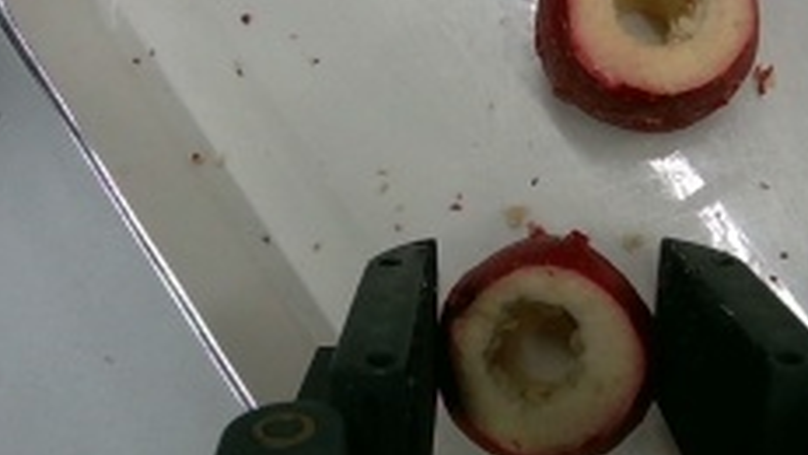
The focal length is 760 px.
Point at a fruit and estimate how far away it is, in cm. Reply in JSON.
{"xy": [648, 12], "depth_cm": 10.6}
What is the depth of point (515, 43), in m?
0.122
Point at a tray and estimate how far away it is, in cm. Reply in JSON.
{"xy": [316, 117], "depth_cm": 12.6}
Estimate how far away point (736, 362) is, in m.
0.074
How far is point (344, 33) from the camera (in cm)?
12.6
